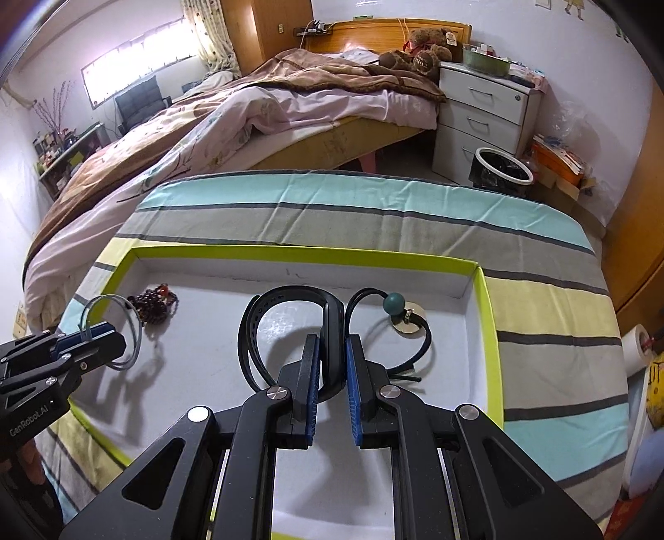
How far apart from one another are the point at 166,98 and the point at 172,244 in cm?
245.9

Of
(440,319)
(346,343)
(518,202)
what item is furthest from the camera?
(518,202)

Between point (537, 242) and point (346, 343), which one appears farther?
point (537, 242)

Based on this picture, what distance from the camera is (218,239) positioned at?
0.217m

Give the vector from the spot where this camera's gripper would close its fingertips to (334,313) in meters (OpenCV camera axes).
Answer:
(0.001, -0.019, 0.000)

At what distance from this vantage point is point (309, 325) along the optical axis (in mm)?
155

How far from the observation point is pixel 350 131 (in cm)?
74.8

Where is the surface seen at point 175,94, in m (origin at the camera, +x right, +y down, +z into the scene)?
(-1.558, -1.860, 1.712)

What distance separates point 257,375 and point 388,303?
0.285 feet

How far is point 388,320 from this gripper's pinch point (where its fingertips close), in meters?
0.042

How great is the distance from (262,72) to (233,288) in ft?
6.813

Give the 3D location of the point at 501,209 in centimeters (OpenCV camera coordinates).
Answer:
(16.6, -6.7, 20.0)

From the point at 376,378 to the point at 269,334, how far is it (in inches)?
3.46

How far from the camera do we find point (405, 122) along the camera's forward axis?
2.719 feet

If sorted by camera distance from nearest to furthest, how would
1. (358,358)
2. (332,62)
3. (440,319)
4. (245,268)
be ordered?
1. (358,358)
2. (440,319)
3. (245,268)
4. (332,62)

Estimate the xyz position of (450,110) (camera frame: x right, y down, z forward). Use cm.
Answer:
(51.8, -72.1, 83.2)

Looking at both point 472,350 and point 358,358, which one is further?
point 472,350

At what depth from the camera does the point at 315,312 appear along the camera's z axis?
0.161 metres

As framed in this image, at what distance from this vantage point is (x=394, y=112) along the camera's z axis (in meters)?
0.763

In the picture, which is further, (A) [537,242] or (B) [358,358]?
(A) [537,242]

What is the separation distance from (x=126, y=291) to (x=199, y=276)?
3.27 inches

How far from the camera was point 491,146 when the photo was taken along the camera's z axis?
801mm

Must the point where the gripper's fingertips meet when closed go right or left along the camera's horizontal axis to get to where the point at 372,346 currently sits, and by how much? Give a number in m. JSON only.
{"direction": "right", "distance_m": 0.023}

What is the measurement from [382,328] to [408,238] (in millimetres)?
81

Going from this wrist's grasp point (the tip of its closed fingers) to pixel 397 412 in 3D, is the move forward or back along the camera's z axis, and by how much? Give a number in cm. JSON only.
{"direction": "back", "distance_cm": 6.3}

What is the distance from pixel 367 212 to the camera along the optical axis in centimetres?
21.3

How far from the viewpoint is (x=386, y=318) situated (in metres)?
0.152
